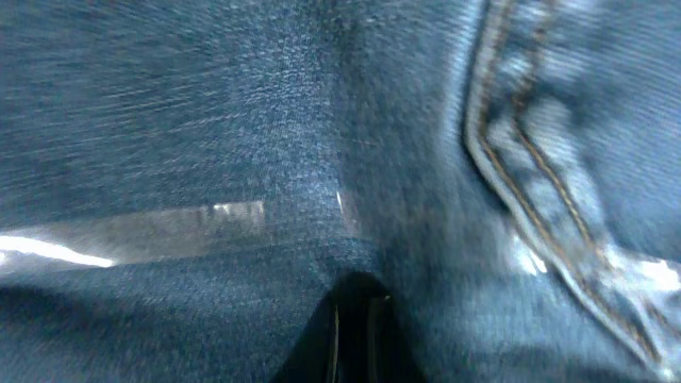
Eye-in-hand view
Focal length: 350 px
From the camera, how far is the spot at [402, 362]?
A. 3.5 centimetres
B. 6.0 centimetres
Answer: B.
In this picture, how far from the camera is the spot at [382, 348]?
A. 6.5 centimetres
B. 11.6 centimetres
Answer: A.
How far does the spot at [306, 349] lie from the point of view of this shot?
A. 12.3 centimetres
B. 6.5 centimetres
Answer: B.
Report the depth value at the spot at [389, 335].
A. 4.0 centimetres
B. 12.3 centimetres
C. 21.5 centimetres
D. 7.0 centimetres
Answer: D.
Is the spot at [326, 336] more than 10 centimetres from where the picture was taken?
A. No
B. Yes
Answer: A.
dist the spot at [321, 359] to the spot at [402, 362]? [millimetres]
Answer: 15 millimetres
